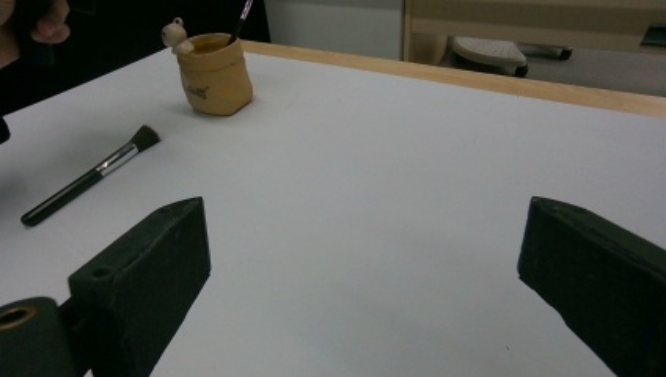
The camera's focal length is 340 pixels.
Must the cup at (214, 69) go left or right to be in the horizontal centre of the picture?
Right.
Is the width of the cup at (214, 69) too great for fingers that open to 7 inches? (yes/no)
No.
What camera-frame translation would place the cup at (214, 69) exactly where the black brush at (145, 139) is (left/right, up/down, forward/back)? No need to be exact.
3 inches to the left, then 3 inches down, then 0 inches back.
